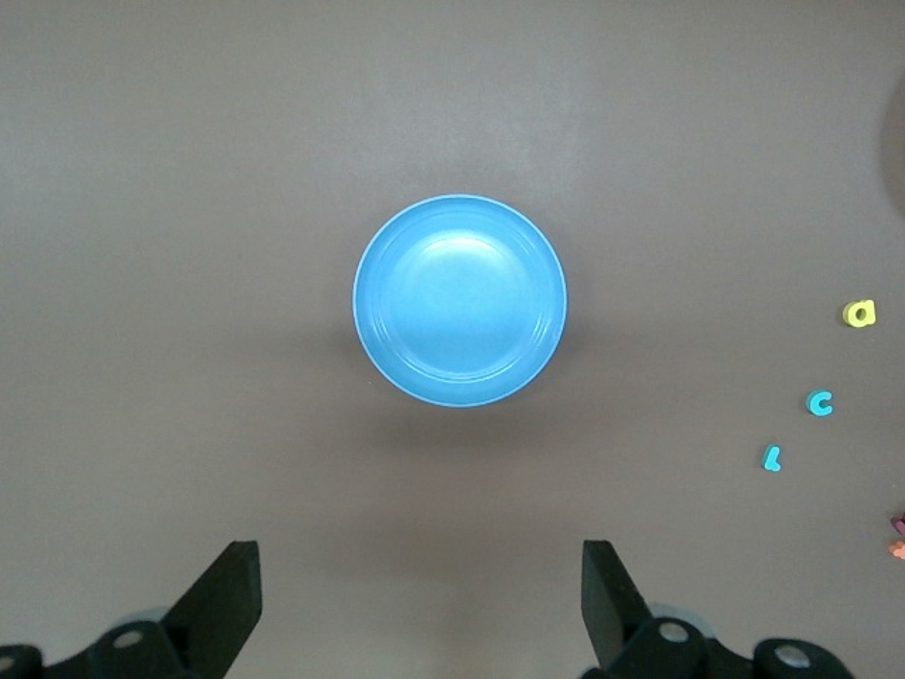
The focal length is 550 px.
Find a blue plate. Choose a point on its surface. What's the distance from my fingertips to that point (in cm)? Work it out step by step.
Where the fingertips would meet: at (422, 553), depth ≈ 16.4 cm
Blue plate: at (460, 282), depth ≈ 52.1 cm
Forward = object depth − fingertip depth = 52.1 − 16.4 = 35.7 cm
Right of the fingertips ≈ 1.3 cm
Down from the fingertips ≈ -12.2 cm
Total distance = √(forward² + right² + down²) = √(35.7² + 1.3² + (-12.2)²) = 37.7 cm
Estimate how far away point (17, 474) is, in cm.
57.9
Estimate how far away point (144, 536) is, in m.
0.59
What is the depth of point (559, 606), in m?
0.60
